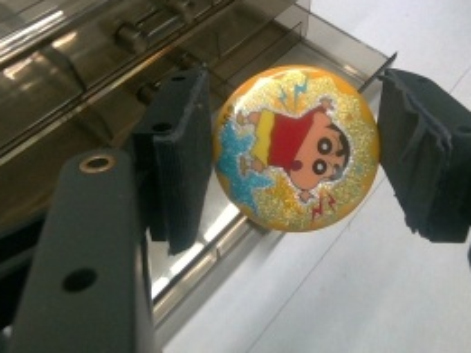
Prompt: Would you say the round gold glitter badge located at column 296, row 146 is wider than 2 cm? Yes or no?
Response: Yes

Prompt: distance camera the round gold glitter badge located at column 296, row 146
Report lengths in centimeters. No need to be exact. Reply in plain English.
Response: Close to 10 cm.

